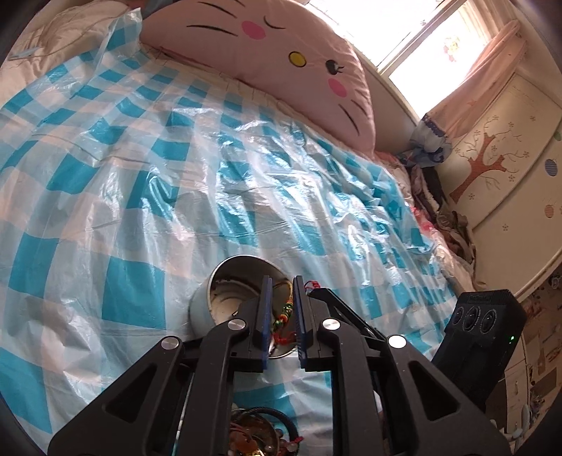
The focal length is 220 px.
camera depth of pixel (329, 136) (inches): 30.4
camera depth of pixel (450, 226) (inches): 40.2
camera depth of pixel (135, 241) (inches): 6.5
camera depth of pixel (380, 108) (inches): 40.2
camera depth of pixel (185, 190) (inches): 9.4
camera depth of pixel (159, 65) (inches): 17.1
